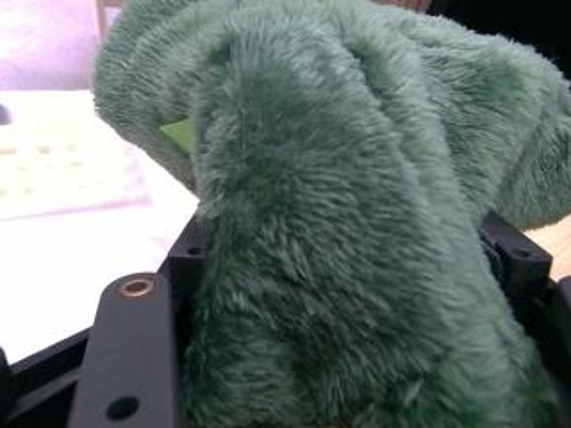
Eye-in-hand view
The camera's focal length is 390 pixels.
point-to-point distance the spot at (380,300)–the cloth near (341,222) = 1.5 centimeters
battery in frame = NO
